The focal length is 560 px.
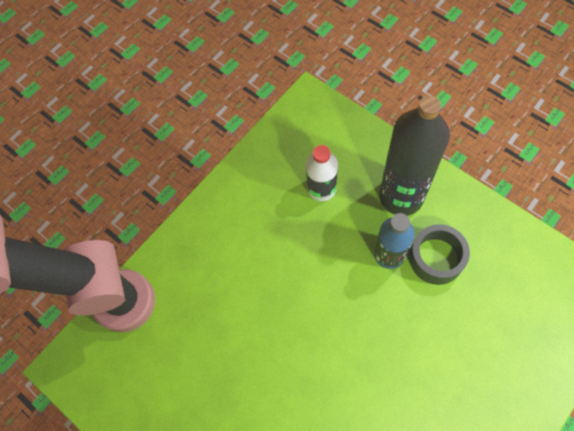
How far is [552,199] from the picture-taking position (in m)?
1.909

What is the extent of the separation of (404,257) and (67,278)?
1.801 feet

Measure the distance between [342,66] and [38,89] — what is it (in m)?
1.194

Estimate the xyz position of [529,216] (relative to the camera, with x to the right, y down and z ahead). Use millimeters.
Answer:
(458, 3, 1047)

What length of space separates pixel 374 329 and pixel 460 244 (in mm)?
214

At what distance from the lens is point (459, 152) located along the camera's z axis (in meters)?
2.000

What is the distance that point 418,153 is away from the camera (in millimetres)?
845

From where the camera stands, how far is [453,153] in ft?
6.562

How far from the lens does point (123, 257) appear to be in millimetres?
1923

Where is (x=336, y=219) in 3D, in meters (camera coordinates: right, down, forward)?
(0.096, 0.008, 1.068)

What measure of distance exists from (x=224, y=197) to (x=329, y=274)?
0.841 feet

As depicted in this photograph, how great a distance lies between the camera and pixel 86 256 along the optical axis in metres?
0.851

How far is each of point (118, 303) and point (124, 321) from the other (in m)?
0.106

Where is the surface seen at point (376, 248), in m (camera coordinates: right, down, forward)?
(0.159, 0.058, 0.994)

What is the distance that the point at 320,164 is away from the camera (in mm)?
976

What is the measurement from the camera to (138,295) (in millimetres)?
998

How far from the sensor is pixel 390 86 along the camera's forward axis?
2124 millimetres
